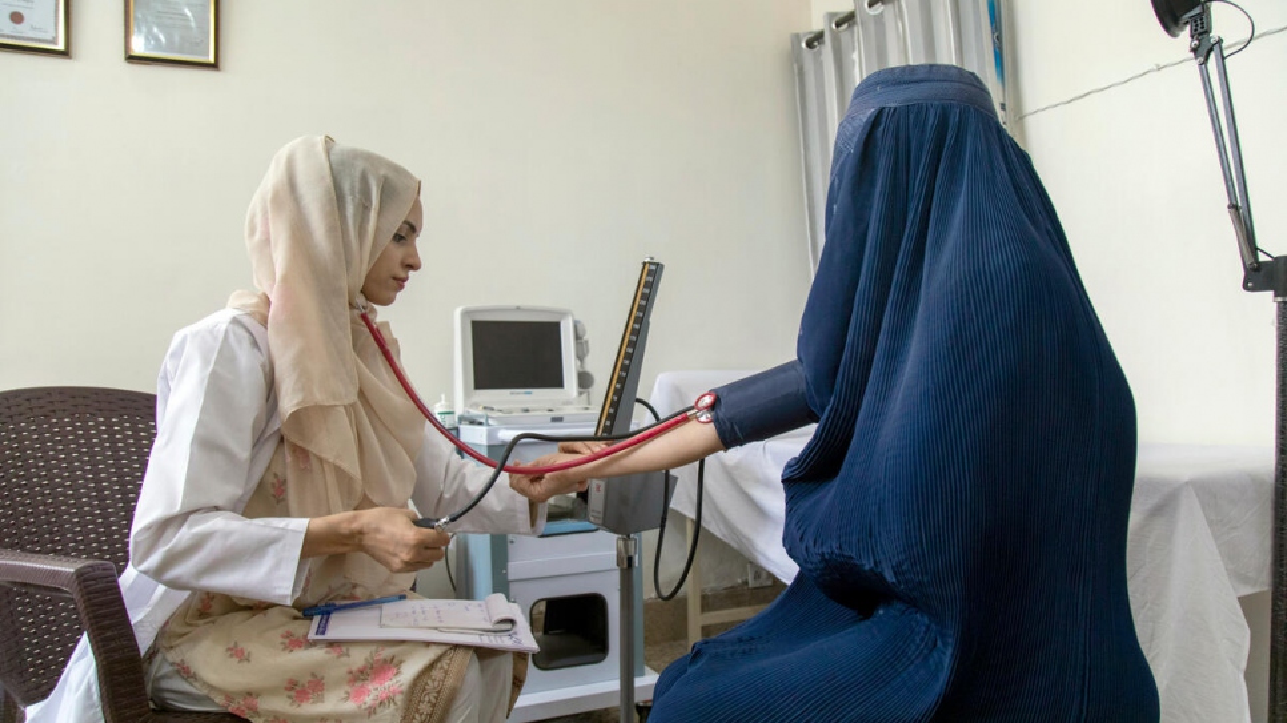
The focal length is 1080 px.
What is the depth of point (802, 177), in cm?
327.2
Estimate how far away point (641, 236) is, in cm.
308.9
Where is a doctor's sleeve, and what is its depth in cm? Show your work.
Position in the image: (213, 474)
Endpoints: (203, 322), (221, 591)
Size in the image = sqrt((221 - 203)^2 + (591 - 322)^2) = 270 px
Actual size: about 33.1 cm
Distance = focal length * actual size / size in the image = 1080 * 33.1 / 270 = 132.4 cm
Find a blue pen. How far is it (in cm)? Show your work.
Position in the image: (348, 606)
Endpoints: (304, 613), (405, 597)
Size in the image = sqrt((405 - 304)^2 + (613 - 597)^2) = 102 px
Actual size: about 13.8 cm
Distance = focal length * actual size / size in the image = 1080 * 13.8 / 102 = 146.1 cm
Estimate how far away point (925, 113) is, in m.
1.17
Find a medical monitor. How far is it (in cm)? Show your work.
Position in the image: (514, 357)
Endpoints: (456, 358), (576, 357)
Size in the image = sqrt((576 - 456)^2 + (358 - 357)^2) = 120 px
Actual size: about 28.9 cm
Distance = focal length * actual size / size in the image = 1080 * 28.9 / 120 = 260.1 cm
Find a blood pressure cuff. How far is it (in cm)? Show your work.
Position in the image: (762, 405)
Endpoints: (714, 424), (804, 388)
Size in the image = sqrt((804 - 714)^2 + (424 - 388)^2) = 97 px
Actual size: about 11.8 cm
Distance = focal length * actual size / size in the image = 1080 * 11.8 / 97 = 131.4 cm
